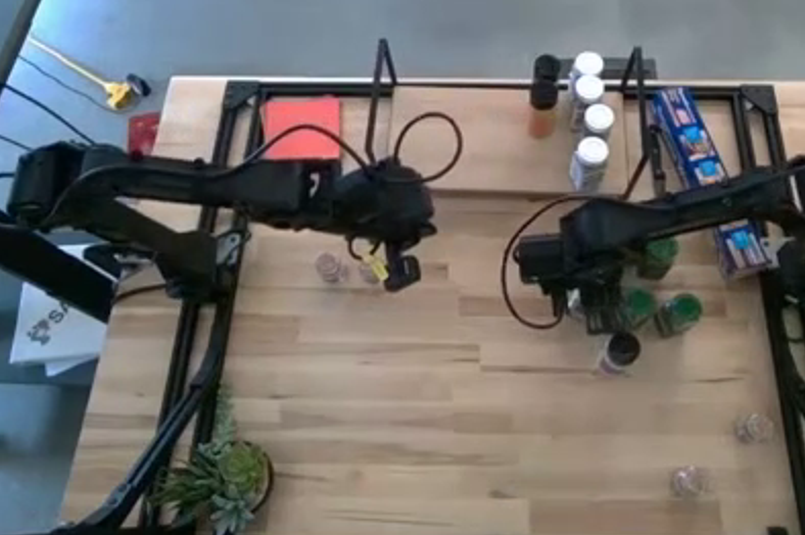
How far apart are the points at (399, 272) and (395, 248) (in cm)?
4.0
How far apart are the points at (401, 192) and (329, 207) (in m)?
0.083
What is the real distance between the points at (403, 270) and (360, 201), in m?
0.132
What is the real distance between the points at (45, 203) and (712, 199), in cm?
70.1
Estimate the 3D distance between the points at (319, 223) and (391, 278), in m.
0.139
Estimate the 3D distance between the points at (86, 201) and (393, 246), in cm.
34.9
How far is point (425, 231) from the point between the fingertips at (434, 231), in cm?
3.3
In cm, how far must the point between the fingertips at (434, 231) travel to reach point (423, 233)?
4.0
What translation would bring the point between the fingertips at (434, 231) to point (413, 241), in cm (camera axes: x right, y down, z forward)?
-2.1, 0.9, -7.7
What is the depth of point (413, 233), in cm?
87.0
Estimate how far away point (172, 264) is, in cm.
88.4
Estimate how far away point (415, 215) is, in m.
0.807
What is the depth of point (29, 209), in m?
0.677
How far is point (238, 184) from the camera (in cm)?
71.5
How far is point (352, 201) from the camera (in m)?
0.742
